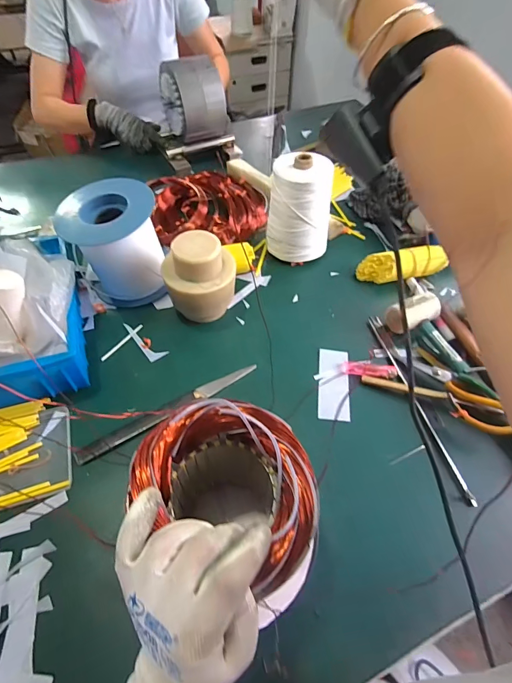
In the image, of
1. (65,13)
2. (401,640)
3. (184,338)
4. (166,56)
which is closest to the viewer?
(401,640)

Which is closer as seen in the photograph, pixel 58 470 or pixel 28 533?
pixel 28 533

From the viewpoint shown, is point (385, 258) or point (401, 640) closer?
point (401, 640)

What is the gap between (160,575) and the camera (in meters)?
0.216

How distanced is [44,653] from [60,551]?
0.294ft

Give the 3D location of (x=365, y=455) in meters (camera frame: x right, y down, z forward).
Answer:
(0.145, 0.152, 0.473)

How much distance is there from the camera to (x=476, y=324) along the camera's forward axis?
0.778 ft

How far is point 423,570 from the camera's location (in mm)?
402

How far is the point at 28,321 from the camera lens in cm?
47.8

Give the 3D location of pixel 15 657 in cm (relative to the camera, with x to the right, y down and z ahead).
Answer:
(-23.3, 30.7, 33.3)

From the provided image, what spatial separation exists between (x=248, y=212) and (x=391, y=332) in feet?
1.242

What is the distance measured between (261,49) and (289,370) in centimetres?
246.2

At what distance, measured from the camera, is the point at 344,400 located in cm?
52.2

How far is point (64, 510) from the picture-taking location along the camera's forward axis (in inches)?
16.46

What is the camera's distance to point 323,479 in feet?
1.537

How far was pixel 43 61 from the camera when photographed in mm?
964

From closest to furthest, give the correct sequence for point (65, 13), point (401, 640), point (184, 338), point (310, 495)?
point (310, 495) < point (401, 640) < point (184, 338) < point (65, 13)

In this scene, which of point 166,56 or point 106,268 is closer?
point 106,268

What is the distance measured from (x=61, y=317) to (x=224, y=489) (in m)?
0.314

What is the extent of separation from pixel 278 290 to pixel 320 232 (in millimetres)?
133

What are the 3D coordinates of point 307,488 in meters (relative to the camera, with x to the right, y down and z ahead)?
(0.039, 0.110, 0.264)

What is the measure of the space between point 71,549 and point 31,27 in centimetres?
120.0

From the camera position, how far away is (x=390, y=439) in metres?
0.483
